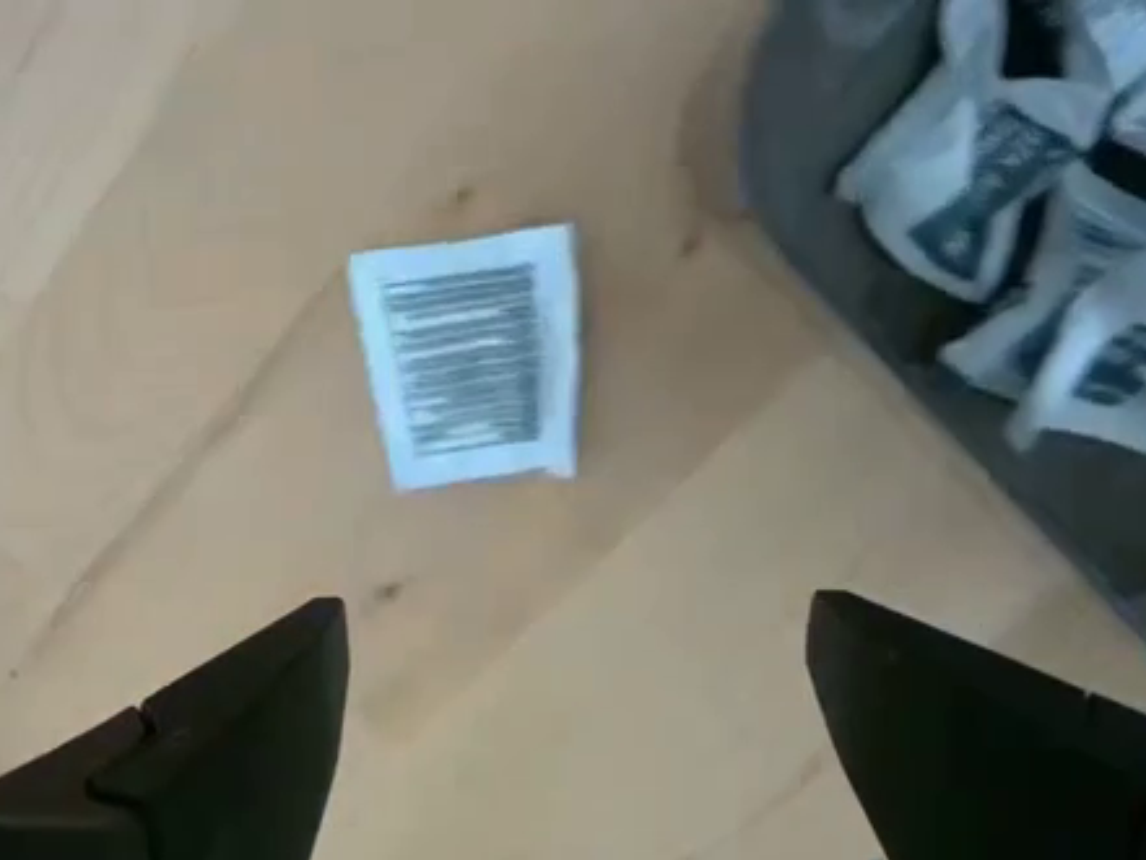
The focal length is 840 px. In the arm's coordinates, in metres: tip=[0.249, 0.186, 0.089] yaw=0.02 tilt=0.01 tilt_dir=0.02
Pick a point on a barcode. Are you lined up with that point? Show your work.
Barcode: pixel (469, 357)
Where the gripper would land: (535, 425)
Gap right in the picture ≈ -0.016 m
Gap up in the picture ≈ 0.016 m
Picture right, in the arm's axes = (cos(yaw), sin(yaw)) = (cos(0.02), sin(0.02)) = (1.000, 0.020)
Picture up, in the arm's axes = (-sin(yaw), cos(yaw)) = (-0.020, 1.000)
Move = gap right · picture right + gap up · picture up = -0.016 · (1.000, 0.020) + 0.016 · (-0.020, 1.000) = (-0.016, 0.016) m
Target = tip + move = (0.249, 0.186) + (-0.016, 0.016) = (0.233, 0.202) m
Length of the move = √((-0.016)² + 0.016²) = 0.023 m
Lined up (within 0.02 m)? 0.023 ≥ 0.02, so no
